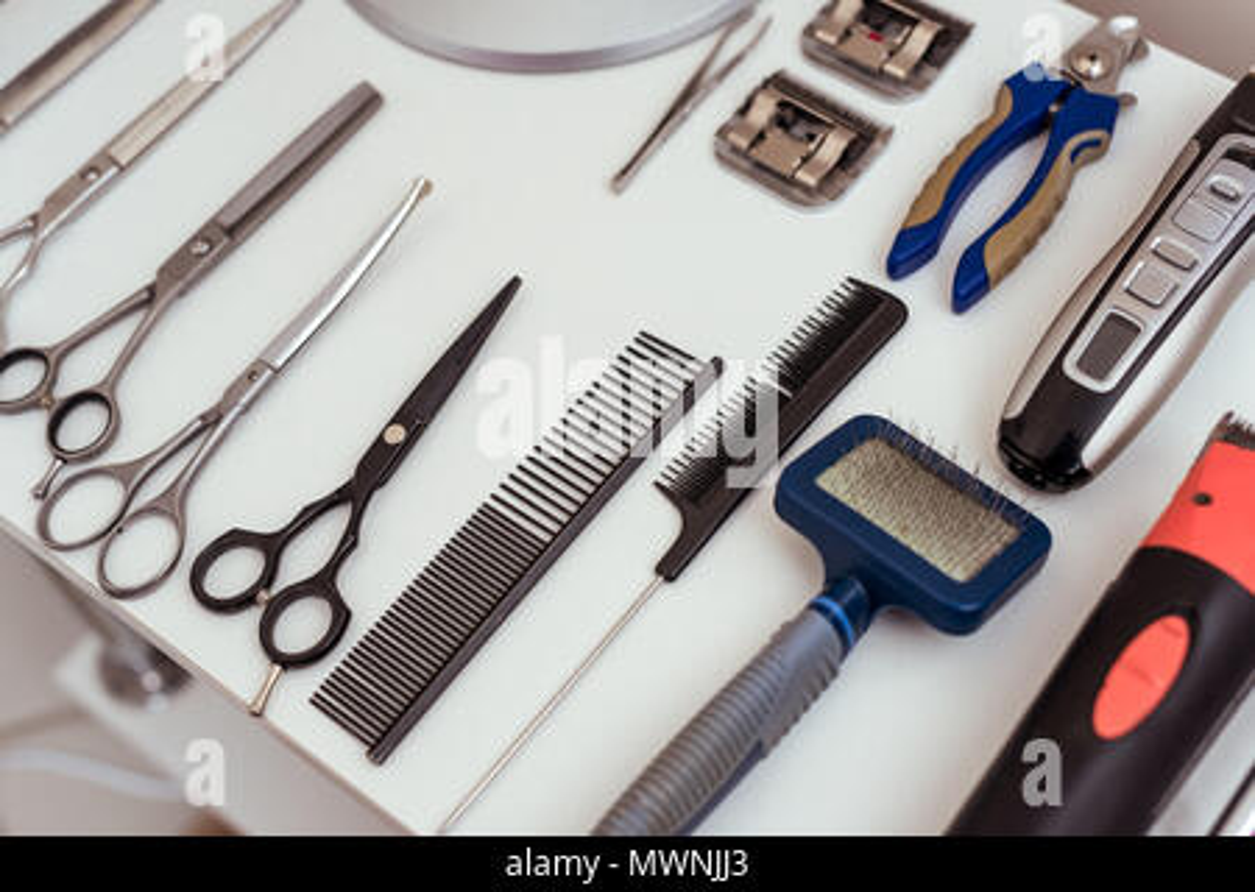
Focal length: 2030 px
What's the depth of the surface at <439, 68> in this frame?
~706 mm

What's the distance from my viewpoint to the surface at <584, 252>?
~660 mm

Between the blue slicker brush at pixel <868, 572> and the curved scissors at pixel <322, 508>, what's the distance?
~165 mm

